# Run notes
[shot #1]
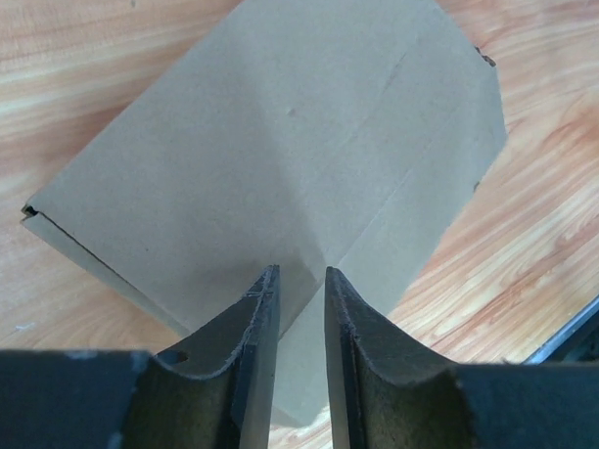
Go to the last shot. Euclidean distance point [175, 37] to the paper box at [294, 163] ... 9.0 centimeters.
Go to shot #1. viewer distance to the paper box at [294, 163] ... 16.1 centimeters.
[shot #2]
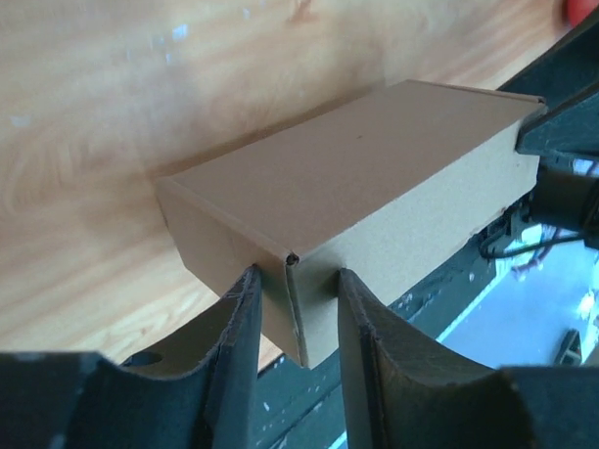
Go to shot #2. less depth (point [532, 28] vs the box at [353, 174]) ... The box at [353, 174].
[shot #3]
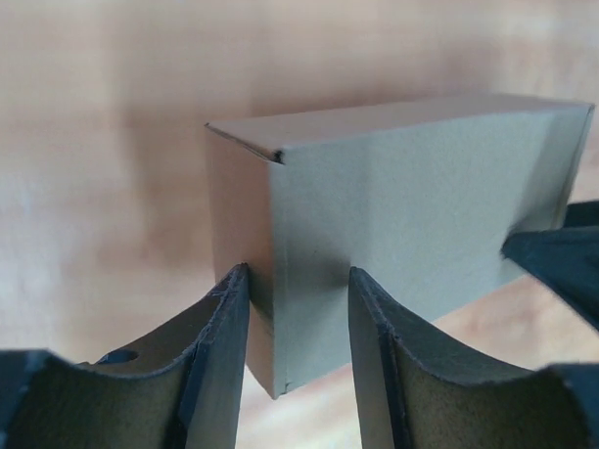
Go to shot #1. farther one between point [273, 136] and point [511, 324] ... Point [511, 324].
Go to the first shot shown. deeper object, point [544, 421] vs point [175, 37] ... Point [175, 37].
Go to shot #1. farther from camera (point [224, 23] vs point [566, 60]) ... Point [566, 60].
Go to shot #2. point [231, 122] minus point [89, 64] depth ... 4.8 centimeters.
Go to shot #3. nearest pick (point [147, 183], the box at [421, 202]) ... The box at [421, 202].
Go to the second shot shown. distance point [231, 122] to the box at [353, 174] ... 8.6 centimeters.
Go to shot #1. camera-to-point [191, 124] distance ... 14.8 centimeters.
